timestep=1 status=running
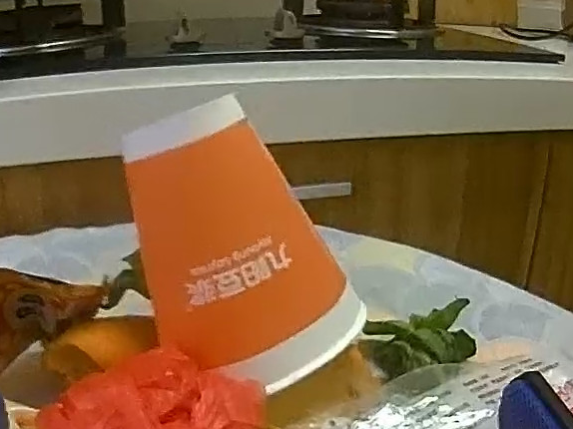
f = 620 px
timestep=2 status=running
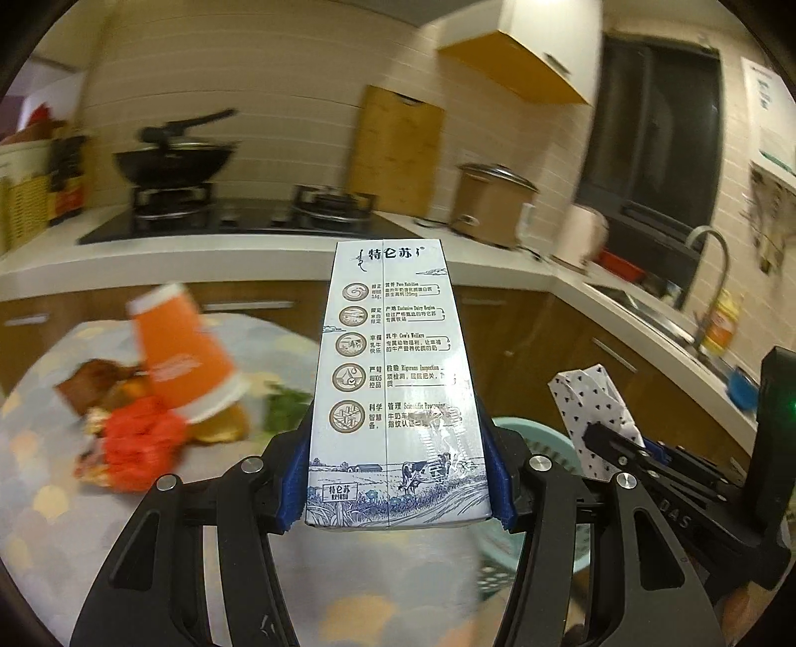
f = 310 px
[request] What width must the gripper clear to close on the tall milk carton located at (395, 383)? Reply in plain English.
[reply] The span of the tall milk carton located at (395, 383) from edge to edge is 55 mm.
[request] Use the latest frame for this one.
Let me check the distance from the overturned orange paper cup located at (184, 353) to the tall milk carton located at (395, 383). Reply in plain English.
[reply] The distance of the overturned orange paper cup located at (184, 353) from the tall milk carton located at (395, 383) is about 206 mm.
